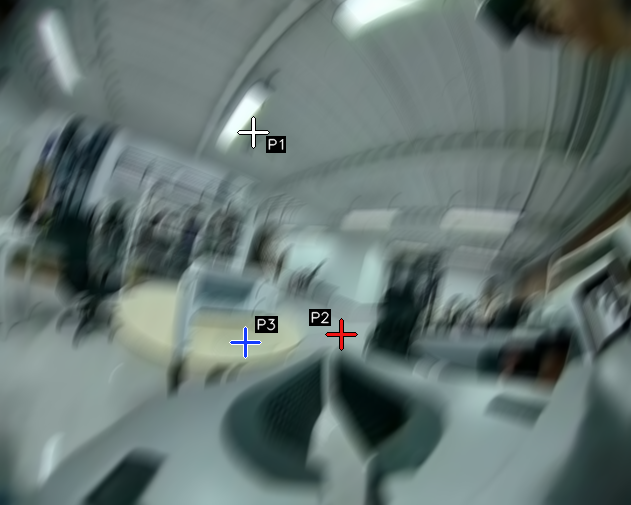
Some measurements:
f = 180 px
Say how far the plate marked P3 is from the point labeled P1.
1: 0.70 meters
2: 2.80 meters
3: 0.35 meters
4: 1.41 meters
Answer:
2
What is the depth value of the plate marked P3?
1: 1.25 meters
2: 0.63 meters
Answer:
2
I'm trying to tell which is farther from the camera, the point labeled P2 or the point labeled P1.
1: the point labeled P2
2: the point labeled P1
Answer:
1
